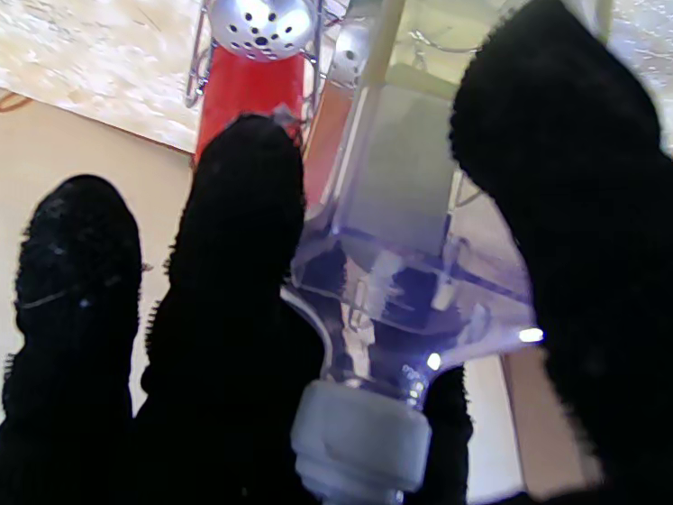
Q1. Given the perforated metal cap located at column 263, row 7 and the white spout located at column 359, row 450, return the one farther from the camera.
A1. perforated metal cap

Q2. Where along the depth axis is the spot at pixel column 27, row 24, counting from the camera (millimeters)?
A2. 294

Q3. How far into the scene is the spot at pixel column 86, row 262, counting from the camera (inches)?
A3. 3.5

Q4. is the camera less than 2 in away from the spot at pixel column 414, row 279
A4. Nope

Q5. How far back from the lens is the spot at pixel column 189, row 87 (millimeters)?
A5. 357

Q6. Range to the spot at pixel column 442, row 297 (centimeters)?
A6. 9.2

